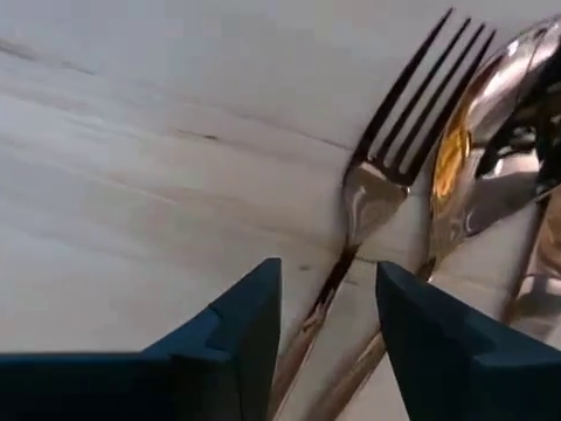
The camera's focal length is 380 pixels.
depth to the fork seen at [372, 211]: 11.9 cm
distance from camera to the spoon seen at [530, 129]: 10.3 cm
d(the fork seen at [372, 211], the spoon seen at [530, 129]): 5.0 cm
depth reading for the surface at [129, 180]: 12.1 cm
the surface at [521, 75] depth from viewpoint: 10.1 cm
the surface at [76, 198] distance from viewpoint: 12.2 cm
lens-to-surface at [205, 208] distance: 12.2 cm
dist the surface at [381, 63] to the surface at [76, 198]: 10.4 cm
